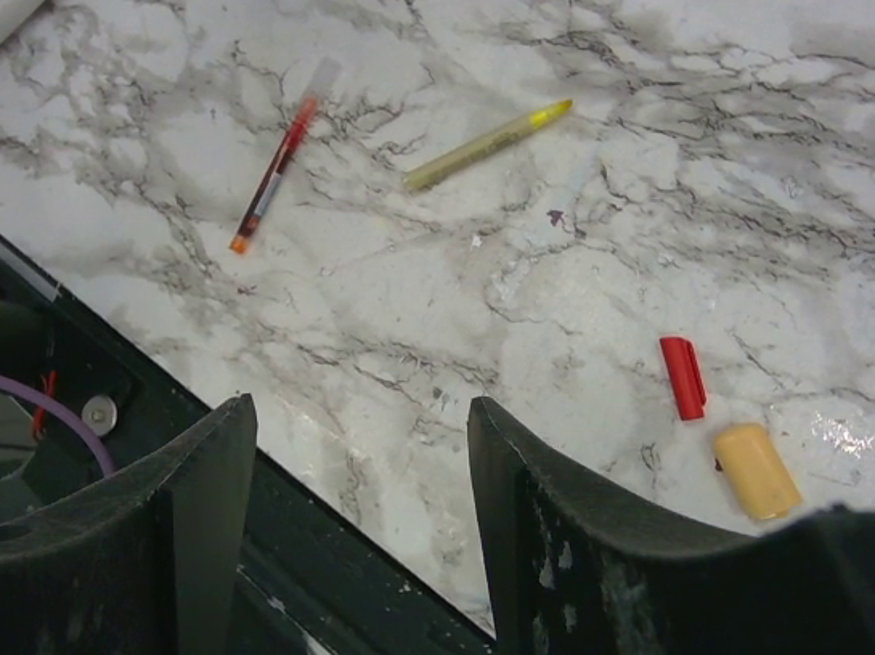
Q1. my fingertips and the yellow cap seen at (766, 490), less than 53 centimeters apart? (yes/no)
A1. yes

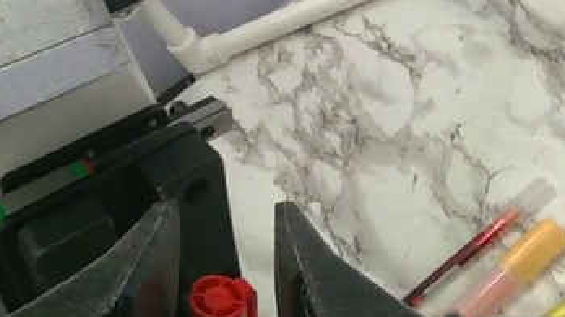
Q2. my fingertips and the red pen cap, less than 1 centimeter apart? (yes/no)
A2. no

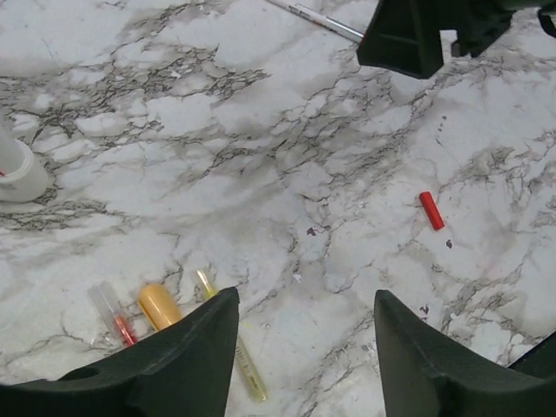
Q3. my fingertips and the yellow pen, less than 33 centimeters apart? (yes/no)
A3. yes

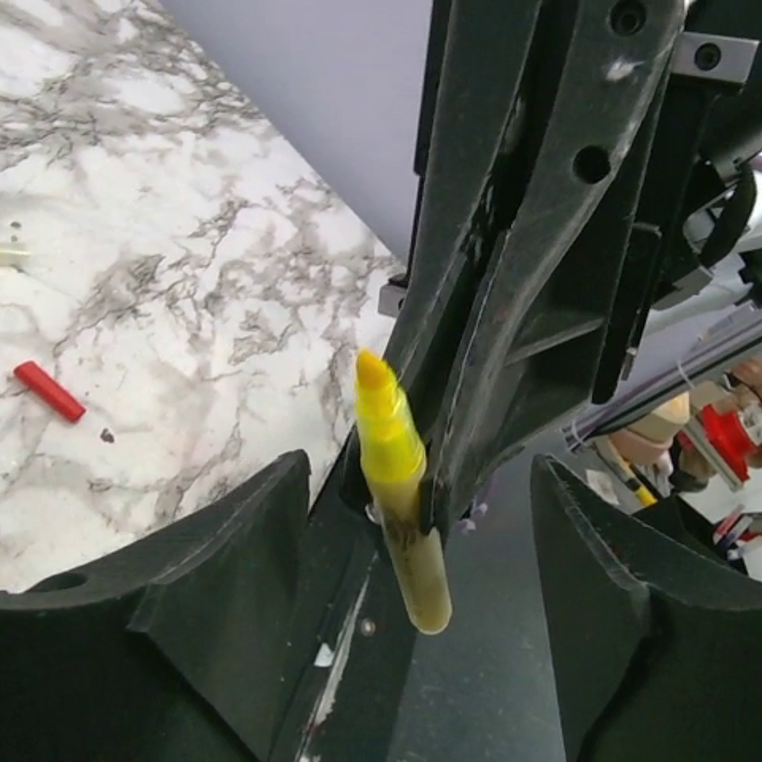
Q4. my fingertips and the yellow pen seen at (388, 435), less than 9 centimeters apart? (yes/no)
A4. yes

